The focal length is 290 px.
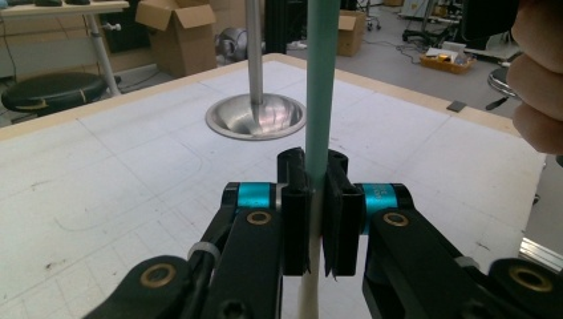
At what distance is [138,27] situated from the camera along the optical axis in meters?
2.26

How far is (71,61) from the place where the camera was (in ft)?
5.47

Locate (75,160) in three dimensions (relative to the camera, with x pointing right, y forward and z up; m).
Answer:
(-0.233, 0.323, -0.003)

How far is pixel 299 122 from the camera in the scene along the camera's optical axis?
39.7 centimetres

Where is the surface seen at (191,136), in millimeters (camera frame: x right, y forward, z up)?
(-114, 370, 28)

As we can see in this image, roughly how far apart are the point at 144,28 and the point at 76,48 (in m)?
0.75

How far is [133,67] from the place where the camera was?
7.765 feet

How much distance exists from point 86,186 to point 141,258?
0.12m

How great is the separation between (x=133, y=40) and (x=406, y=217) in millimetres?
2688

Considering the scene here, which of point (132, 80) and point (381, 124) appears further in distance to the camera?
point (132, 80)

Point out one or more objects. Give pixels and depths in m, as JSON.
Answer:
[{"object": "pale green handle", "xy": [319, 100], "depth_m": 0.081}]

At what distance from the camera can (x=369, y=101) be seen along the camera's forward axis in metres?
0.47

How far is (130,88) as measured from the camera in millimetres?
2113

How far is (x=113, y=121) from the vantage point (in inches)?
15.66

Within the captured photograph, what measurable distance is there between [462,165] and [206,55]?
2144mm

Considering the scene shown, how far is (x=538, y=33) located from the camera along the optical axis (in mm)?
97

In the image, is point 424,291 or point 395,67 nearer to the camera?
point 424,291

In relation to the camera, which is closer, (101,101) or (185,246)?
(185,246)
